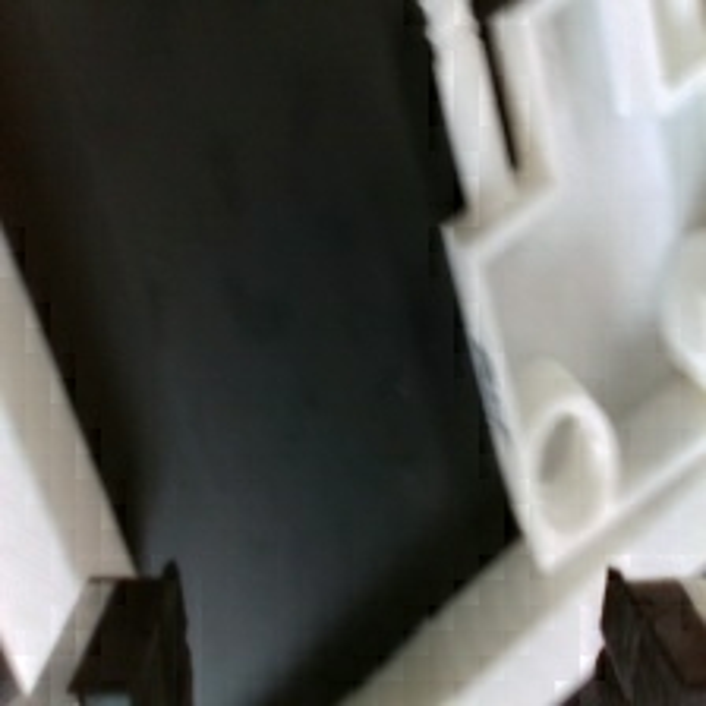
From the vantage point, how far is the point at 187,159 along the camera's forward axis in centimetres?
18.0

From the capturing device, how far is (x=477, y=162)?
0.560 ft

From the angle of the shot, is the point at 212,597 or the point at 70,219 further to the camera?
the point at 212,597

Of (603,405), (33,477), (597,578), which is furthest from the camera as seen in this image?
(603,405)

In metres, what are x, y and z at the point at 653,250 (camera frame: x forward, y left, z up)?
(0.197, -0.116, 0.021)

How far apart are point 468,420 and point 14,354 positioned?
0.17 meters

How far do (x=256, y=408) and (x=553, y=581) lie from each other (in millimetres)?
120

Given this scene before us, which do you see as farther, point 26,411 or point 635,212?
point 635,212

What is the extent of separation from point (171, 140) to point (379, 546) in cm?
12.1

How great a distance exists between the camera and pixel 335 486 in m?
0.20

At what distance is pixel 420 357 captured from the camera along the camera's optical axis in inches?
7.80

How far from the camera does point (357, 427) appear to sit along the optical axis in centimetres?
20.1

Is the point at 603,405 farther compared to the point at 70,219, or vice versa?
the point at 603,405

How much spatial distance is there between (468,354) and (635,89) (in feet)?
0.26

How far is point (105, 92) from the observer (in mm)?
175

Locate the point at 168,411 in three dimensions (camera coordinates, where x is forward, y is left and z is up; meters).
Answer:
(0.195, 0.074, -0.014)

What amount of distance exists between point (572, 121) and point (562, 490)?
81 millimetres

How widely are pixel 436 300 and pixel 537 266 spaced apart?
0.04m

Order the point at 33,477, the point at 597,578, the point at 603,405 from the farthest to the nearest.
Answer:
the point at 603,405
the point at 597,578
the point at 33,477

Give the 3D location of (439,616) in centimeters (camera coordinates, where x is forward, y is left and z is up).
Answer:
(21.4, -3.5, -6.5)

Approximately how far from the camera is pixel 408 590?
0.21 metres

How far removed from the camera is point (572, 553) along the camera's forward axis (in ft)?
0.62

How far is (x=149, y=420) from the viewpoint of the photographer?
19.5 cm
